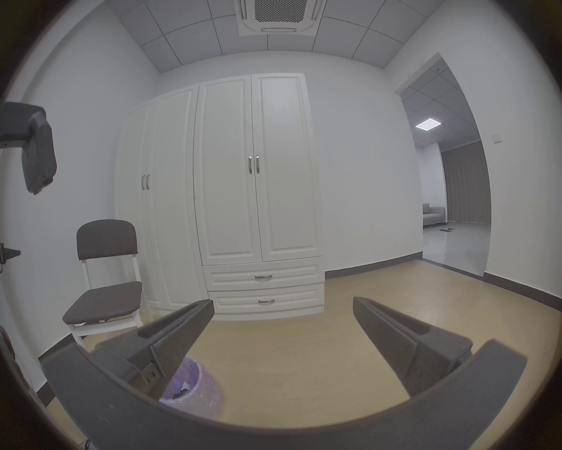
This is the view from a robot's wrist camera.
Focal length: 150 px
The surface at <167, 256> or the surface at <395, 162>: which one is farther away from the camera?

the surface at <395, 162>

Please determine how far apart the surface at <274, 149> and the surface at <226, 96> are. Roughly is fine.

about 0.55 metres

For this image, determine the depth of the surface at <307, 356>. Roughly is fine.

about 0.64 metres

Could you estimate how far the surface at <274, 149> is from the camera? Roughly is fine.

about 0.88 metres

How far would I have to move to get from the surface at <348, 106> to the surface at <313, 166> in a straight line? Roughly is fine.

about 1.32 metres

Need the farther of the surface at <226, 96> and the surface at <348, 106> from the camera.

the surface at <348, 106>

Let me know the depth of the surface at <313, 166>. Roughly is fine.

about 0.91 metres

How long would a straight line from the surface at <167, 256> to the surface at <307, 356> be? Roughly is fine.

about 1.07 metres

